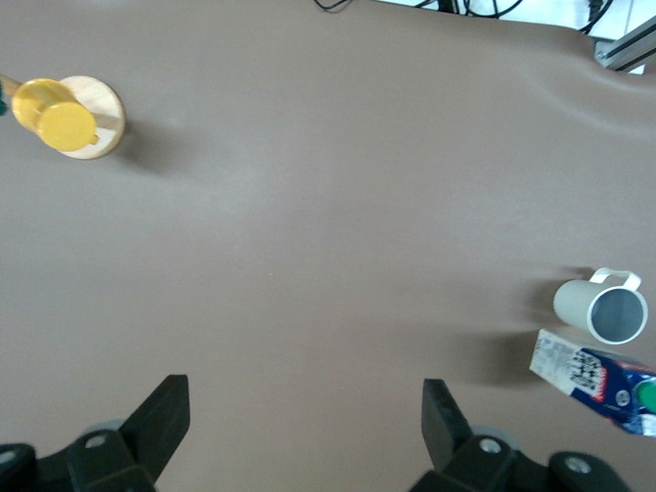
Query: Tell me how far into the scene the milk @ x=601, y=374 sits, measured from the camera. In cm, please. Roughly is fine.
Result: 51 cm
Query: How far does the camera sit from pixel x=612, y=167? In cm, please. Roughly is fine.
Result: 64 cm
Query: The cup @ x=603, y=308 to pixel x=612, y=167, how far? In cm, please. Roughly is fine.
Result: 23 cm
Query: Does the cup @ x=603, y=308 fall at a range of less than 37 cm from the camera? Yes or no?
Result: no
